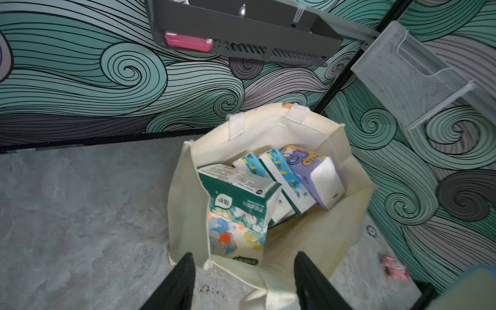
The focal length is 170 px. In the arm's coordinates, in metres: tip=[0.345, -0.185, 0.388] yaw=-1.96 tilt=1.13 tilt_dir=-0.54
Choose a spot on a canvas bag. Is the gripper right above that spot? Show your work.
Canvas bag: at (323, 234)
Where the gripper would land: (192, 286)
Gap right in the image ≈ 0.198 m
Gap up in the image ≈ 0.066 m
Image right, in the arm's axes = (cos(yaw), sin(yaw)) = (cos(-1.96), sin(-1.96)) = (-0.379, -0.925)
Image up, in the arm's axes = (-sin(yaw), cos(yaw)) = (0.925, -0.379)
Move = gap right × image right + gap up × image up = 0.198 × (-0.379, -0.925) + 0.066 × (0.925, -0.379) = (-0.014, -0.208) m
New position = tip + move = (0.345, -0.185) + (-0.014, -0.208) = (0.331, -0.393) m
Length of the move = √((-0.014)² + (-0.208)²) = 0.208 m
Lined up (within 0.02 m)? 0.208 ≥ 0.02, so no
